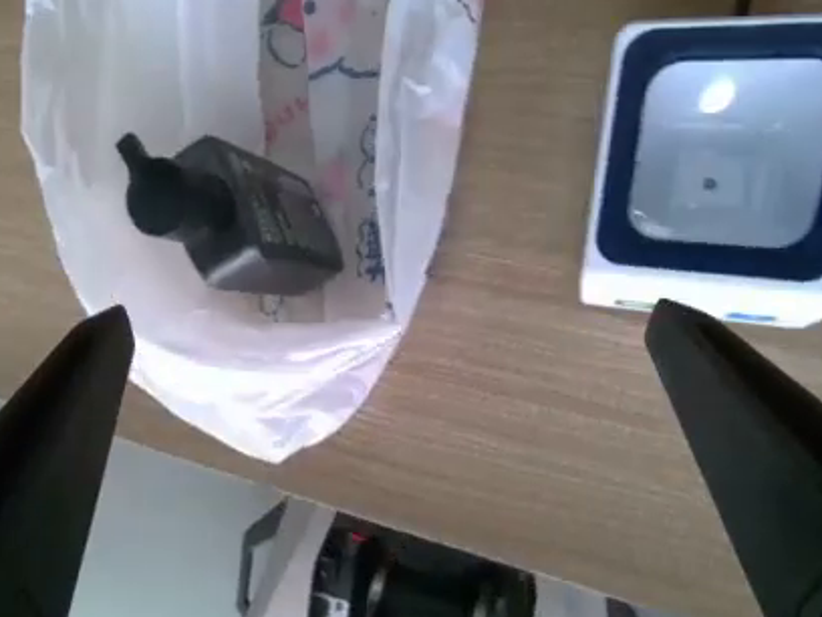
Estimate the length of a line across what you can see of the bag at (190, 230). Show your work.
Actual size ≈ 19.5 cm
Endpoints: (53, 230), (440, 230)
Size in the image = 440 - 53 = 387 px
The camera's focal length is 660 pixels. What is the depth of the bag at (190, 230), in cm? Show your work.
Depth = focal length * actual size / size in the image = 660 * 19.5 / 387 = 33.3 cm
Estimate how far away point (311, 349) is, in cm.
28.8
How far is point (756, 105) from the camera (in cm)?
23.0
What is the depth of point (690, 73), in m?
0.237
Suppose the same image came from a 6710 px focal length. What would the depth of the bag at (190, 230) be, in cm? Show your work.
Depth = focal length * actual size / size in the image = 6710 * 19.5 / 387 = 338.1 cm
